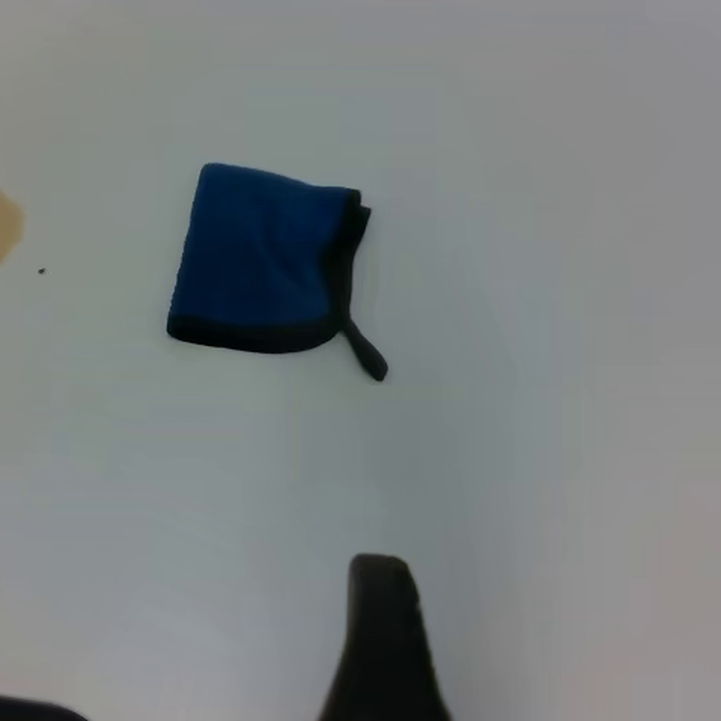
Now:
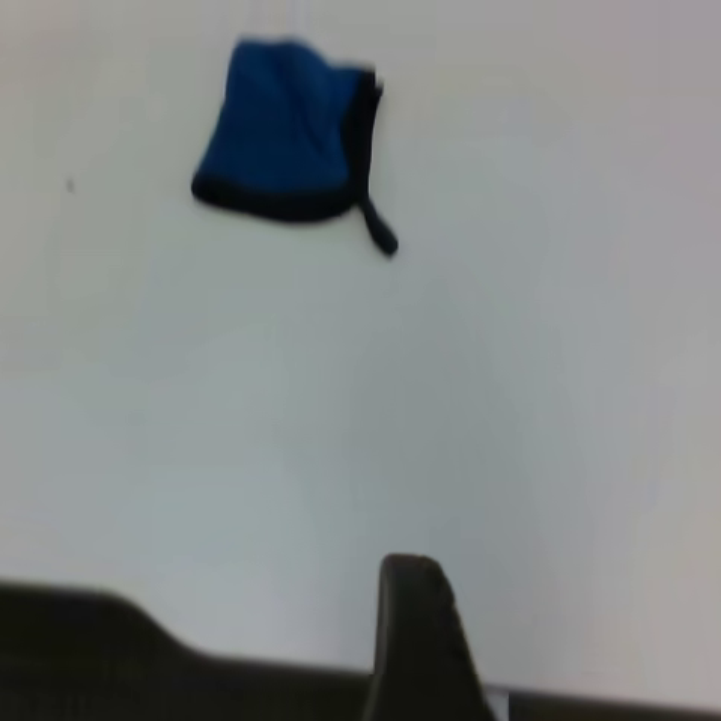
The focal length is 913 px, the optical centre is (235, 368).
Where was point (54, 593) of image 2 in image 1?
[3, 702]
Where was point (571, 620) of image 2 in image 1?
out of view
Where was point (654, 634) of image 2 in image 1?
out of view
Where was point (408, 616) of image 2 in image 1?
on the gripper
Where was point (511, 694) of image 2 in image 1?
out of view
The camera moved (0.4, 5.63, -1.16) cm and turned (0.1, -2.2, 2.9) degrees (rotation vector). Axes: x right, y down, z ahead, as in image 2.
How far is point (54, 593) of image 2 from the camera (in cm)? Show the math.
Match in image 1: (3, 702)
Lens distortion: small
Without the rotation = (3, 702) rotated by (-0.1, 2.2, -2.9) degrees = (57, 711)
Shift in y = 711 - 593 = 118 px
Pixels from centre = 711 - 368 = 343 px
Depth = (focal length × move down - pixels from centre × move ahead) / shift = (913 × 5.63 - 343 × (-1.16)) / 118 = (5140.19 - (-397.88)) / 118 = 5538.07 / 118 = 46.9 cm
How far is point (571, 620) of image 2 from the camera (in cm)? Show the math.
Match in image 1: out of view, so can't triangulate
Depth ≈ 44.7 cm
